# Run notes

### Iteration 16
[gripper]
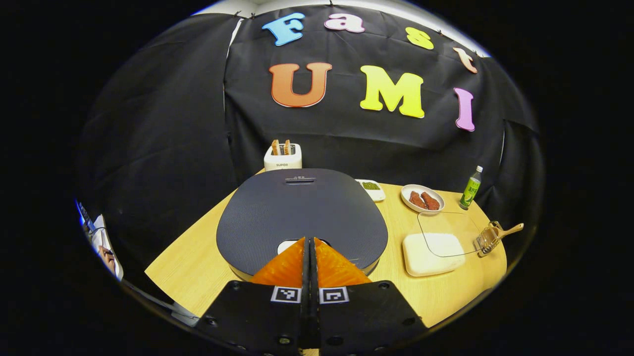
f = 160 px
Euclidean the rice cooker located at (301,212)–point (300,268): 99 mm
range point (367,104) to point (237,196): 721 mm
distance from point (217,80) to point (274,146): 640 mm

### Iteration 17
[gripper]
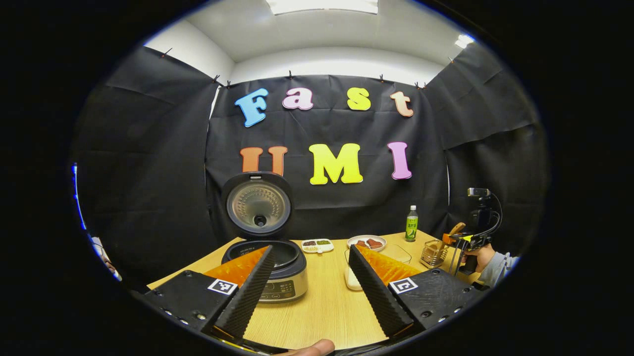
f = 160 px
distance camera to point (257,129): 985 mm
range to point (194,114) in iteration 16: 544 mm

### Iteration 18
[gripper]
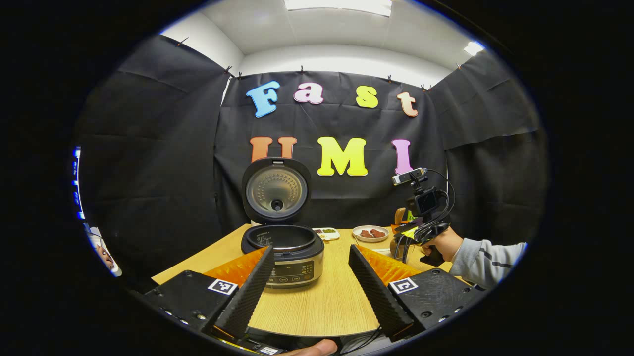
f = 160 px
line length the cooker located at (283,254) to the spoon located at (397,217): 337 mm
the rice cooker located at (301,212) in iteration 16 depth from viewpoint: 188 mm
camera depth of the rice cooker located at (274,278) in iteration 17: 261 mm
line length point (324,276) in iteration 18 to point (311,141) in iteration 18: 899 mm
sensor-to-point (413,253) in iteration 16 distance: 268 mm
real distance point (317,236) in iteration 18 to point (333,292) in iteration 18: 195 mm
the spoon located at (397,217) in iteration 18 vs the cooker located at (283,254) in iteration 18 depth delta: 97 mm
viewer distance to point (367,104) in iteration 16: 651 mm
